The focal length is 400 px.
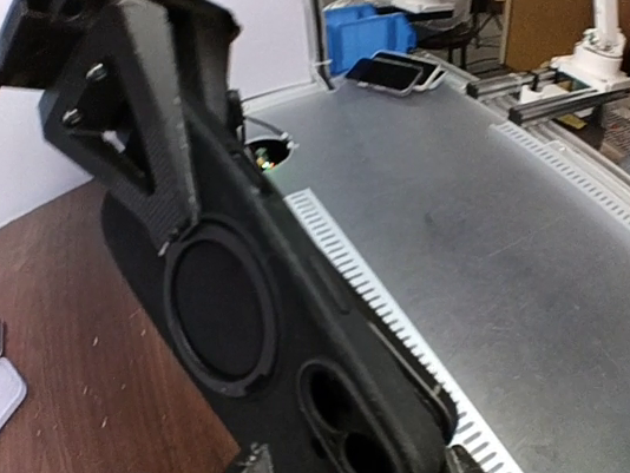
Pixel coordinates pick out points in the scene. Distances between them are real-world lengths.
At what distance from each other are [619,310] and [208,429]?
0.43 meters

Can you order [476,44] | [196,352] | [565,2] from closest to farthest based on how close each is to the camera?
[196,352] → [565,2] → [476,44]

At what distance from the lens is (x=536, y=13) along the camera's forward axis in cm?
214.4

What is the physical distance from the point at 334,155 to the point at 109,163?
1.537 ft

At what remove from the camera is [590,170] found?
494 mm

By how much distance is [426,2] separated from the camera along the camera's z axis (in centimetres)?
109.8

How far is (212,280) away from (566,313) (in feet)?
1.20

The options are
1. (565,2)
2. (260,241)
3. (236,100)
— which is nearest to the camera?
(260,241)

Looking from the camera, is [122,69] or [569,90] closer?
[122,69]

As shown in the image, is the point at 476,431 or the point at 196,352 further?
the point at 476,431

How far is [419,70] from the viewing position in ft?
2.28

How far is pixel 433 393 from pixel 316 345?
0.03 meters

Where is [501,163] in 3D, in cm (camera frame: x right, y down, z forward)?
(26.7, -10.9, 52.2)

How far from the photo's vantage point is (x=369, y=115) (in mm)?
654

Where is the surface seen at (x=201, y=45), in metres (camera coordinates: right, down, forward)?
(-0.044, -0.072, 0.135)

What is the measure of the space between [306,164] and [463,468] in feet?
1.70

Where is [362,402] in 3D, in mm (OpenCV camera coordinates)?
(12, 43, 95)

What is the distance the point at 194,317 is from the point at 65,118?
8.8cm

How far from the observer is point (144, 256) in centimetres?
13.8

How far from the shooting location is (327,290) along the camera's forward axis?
10.2 cm

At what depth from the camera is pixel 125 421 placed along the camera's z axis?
1.059ft

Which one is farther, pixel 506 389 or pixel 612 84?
pixel 612 84

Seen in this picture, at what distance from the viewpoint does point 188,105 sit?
0.395 ft
